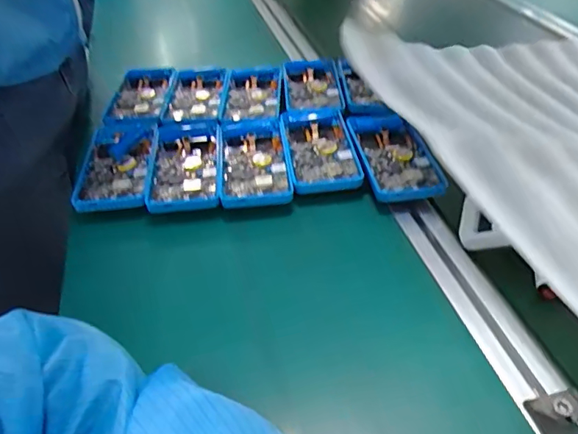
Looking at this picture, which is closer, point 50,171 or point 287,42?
point 50,171

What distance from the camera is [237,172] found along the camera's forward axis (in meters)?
0.496

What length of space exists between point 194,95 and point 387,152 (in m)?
0.263

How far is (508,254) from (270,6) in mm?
1112

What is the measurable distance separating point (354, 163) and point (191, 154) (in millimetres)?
174

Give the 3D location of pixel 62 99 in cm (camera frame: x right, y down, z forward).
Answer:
(-26.5, -13.7, 57.2)

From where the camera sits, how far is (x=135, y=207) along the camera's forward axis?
469mm

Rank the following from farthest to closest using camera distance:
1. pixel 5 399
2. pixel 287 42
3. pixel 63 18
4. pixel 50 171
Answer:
pixel 287 42 → pixel 50 171 → pixel 63 18 → pixel 5 399

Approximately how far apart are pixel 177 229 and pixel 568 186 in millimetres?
350

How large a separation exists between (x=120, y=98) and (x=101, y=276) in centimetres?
26.7

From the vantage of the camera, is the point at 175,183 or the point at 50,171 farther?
the point at 50,171

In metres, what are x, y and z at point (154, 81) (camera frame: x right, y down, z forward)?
(-0.184, -0.186, 0.672)

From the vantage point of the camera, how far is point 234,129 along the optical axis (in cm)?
54.9

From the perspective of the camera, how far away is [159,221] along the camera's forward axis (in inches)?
18.52

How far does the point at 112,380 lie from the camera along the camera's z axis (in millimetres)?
239

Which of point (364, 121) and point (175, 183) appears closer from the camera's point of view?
point (175, 183)

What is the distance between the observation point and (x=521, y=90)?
0.580 metres

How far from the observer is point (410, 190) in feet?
1.501

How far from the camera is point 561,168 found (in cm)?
44.0

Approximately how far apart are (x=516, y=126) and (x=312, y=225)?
0.222 m

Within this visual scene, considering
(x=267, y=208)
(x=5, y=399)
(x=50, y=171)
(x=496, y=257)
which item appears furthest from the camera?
(x=50, y=171)

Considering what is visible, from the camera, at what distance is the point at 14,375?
227 mm

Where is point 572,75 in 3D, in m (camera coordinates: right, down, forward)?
(0.363, -0.181, 0.628)
